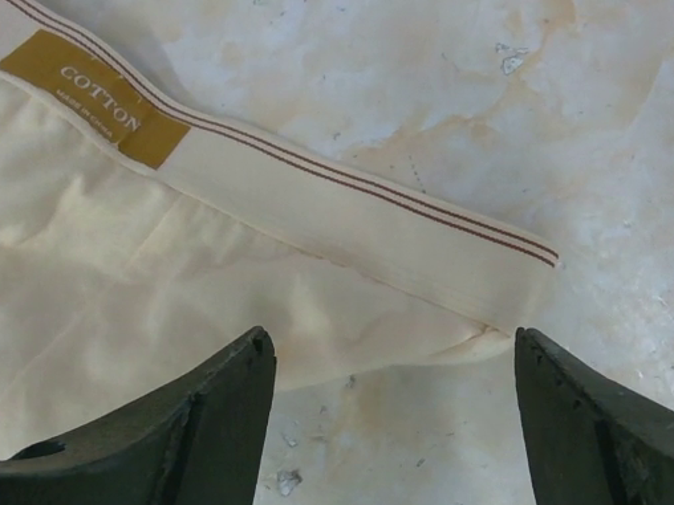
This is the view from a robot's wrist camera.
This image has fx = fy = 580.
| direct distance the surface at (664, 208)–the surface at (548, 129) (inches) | 1.9 |
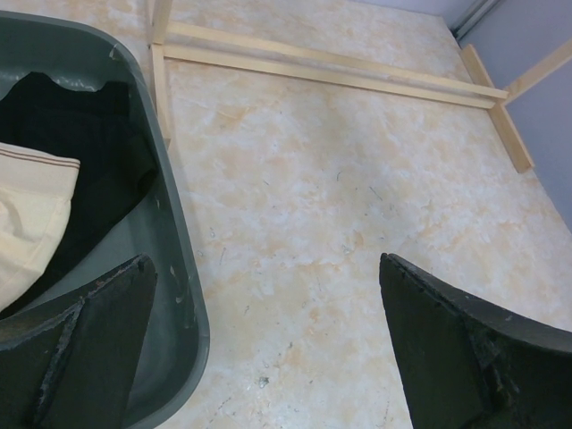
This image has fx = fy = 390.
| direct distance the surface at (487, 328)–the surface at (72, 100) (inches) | 15.3 |
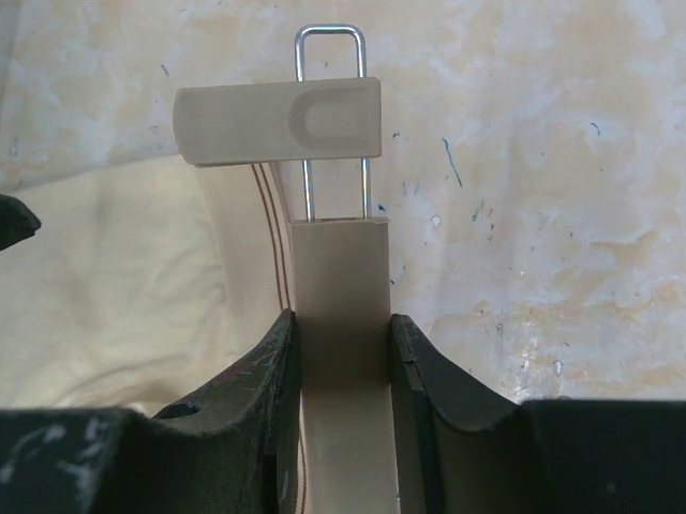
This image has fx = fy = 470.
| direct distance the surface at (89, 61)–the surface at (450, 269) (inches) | 8.4 |
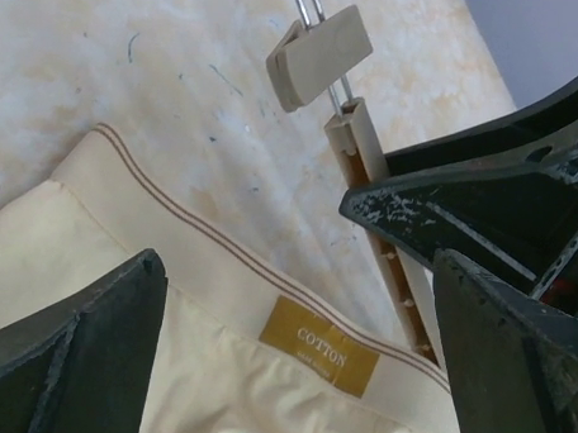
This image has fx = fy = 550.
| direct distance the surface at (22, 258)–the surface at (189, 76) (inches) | 4.9 |
